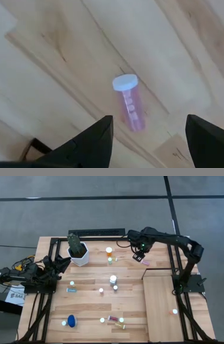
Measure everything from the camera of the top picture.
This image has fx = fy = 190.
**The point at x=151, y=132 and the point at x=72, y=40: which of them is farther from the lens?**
point at x=151, y=132

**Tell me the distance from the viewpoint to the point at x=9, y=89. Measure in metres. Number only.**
0.211

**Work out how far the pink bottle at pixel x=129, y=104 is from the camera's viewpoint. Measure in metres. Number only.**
0.225

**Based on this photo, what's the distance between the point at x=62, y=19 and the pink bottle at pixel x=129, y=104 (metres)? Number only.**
0.113

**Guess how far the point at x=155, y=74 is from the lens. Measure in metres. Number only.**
0.213

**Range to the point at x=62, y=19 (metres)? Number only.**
0.190

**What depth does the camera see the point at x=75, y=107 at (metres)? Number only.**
0.222

